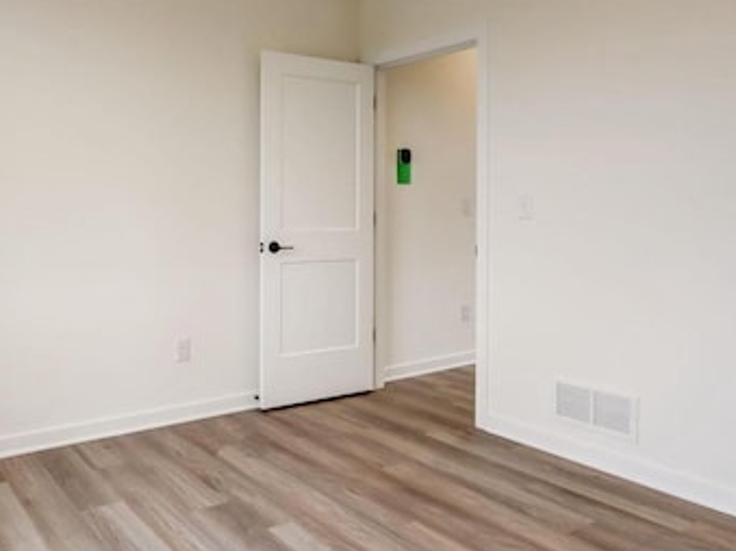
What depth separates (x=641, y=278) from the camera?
120 inches

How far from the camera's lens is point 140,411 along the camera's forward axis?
3.45m

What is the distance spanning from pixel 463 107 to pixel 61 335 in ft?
10.3

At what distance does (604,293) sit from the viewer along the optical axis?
3184mm

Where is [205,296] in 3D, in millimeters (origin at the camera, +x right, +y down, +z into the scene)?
(-907, 111, 3649)

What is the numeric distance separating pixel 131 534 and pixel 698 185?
2520 mm

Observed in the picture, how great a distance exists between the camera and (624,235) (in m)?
3.09

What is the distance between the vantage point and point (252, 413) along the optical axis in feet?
12.5

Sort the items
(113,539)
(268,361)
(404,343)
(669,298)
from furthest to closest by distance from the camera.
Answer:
(404,343) → (268,361) → (669,298) → (113,539)

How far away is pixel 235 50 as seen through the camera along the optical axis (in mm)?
3644

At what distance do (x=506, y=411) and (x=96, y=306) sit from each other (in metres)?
2.14

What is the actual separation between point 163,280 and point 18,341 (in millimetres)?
778

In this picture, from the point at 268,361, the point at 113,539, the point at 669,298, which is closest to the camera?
the point at 113,539

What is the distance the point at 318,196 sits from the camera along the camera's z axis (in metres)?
3.96

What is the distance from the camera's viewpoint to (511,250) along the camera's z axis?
11.5 feet

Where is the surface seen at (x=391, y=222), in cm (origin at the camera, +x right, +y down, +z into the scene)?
(14, -36, 448)

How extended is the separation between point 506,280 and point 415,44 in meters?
1.46

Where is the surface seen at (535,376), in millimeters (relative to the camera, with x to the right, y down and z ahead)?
(790, 476, 3490)

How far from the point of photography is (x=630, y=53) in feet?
9.79

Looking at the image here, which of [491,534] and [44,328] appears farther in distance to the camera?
[44,328]

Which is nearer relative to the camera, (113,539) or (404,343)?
(113,539)

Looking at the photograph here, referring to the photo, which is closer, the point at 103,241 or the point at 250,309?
the point at 103,241

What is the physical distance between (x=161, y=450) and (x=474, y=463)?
1449 millimetres
